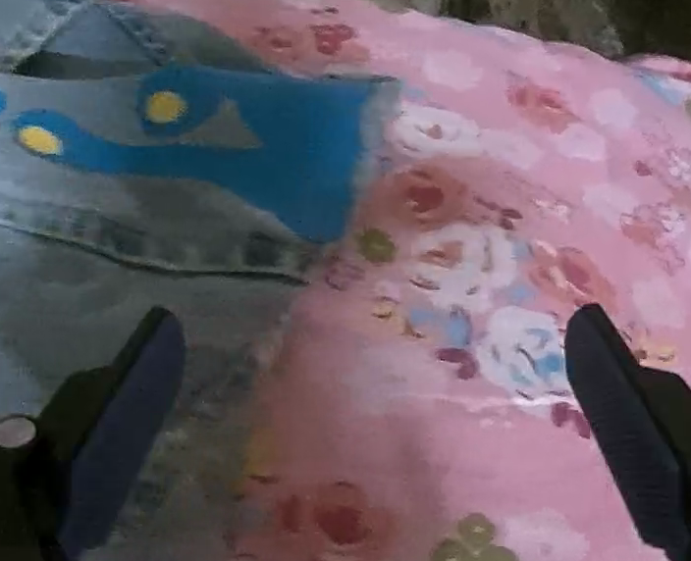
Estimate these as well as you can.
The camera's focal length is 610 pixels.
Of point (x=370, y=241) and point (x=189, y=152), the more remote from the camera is point (x=370, y=241).
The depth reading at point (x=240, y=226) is 17 centimeters.
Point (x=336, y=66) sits 25 centimeters from the camera.
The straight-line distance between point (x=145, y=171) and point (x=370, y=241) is 8 centimeters.
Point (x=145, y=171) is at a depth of 16 centimeters.
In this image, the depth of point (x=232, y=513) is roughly 15 centimeters.
